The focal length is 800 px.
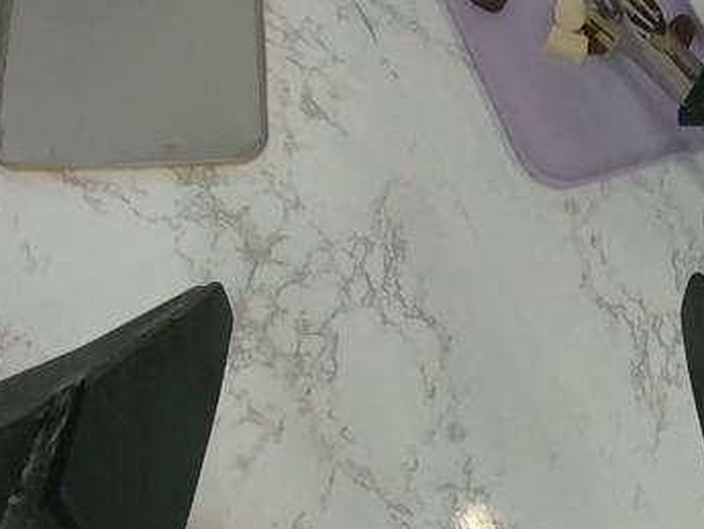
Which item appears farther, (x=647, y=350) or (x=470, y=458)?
(x=647, y=350)

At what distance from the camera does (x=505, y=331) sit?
0.55 m

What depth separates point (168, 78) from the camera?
0.60 meters

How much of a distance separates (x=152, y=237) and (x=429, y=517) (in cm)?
25.6

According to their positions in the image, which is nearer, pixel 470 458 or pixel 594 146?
pixel 470 458

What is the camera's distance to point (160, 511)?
0.12 metres

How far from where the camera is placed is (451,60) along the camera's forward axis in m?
0.63

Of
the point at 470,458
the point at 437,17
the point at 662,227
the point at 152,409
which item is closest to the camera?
the point at 152,409

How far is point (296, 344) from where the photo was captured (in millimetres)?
537

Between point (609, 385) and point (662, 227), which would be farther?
point (662, 227)

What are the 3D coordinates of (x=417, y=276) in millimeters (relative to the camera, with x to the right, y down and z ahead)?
(47, 8, 563)

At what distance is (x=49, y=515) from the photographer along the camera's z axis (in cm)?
9.2

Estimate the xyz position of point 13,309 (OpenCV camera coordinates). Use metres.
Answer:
(-0.208, 0.026, 0.529)

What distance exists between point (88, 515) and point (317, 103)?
0.53 m

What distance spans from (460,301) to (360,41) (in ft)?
0.74

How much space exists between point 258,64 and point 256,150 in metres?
0.07

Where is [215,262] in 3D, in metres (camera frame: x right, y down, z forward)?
(-0.090, -0.002, 0.552)

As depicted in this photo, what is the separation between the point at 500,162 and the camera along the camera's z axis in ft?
1.98

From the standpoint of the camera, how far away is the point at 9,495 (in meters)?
0.08

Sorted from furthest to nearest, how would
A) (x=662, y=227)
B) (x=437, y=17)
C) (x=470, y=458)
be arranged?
(x=437, y=17) → (x=662, y=227) → (x=470, y=458)

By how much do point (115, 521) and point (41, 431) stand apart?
0.077 ft

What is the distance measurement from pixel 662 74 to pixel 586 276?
192mm

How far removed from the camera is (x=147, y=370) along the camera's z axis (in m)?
0.12
